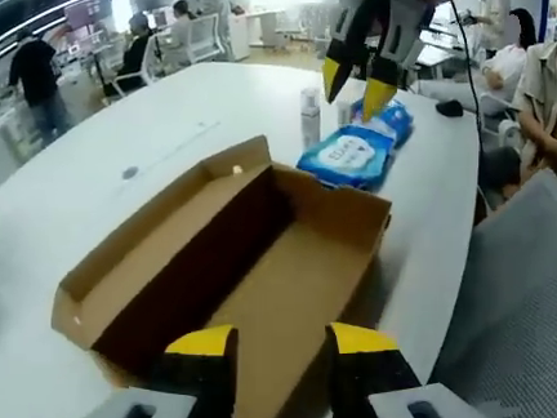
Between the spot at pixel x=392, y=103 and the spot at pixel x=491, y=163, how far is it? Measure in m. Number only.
0.583
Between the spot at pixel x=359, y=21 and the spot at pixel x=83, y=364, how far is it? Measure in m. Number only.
0.496
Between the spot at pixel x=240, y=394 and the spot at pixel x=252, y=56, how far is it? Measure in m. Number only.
4.693
